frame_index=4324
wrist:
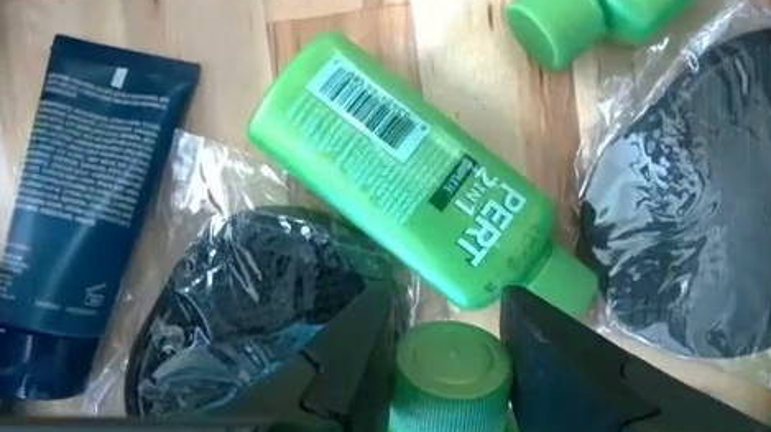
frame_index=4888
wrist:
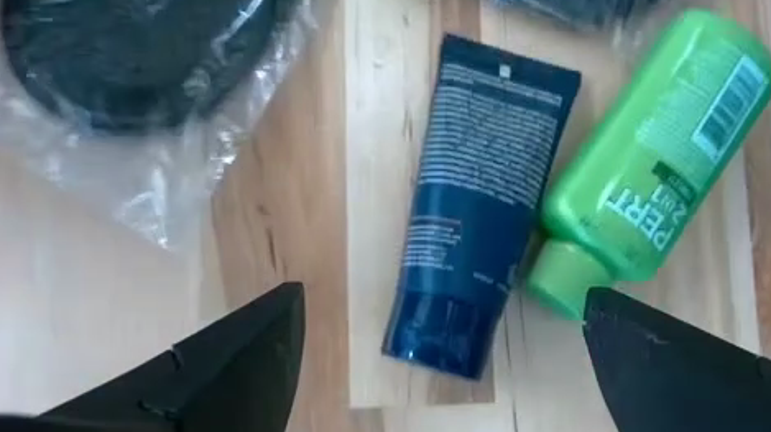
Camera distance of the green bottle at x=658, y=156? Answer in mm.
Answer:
145
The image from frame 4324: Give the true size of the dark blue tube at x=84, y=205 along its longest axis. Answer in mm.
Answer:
103
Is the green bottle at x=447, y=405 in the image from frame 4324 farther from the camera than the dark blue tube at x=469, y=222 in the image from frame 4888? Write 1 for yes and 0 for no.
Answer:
0
